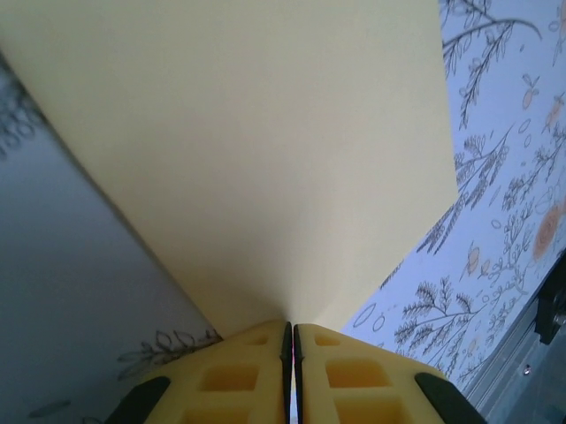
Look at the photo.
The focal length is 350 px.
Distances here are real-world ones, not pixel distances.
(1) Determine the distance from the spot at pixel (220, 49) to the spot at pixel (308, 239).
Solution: Looks like 4.9 cm.
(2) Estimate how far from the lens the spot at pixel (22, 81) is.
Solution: Estimated at 4.7 cm.
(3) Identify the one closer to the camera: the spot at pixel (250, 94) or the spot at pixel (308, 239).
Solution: The spot at pixel (250, 94), I think.
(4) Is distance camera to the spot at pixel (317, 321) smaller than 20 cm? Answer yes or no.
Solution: yes
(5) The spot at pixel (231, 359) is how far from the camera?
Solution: Its depth is about 7.1 cm.
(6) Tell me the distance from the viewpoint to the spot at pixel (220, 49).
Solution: Around 6.2 cm.
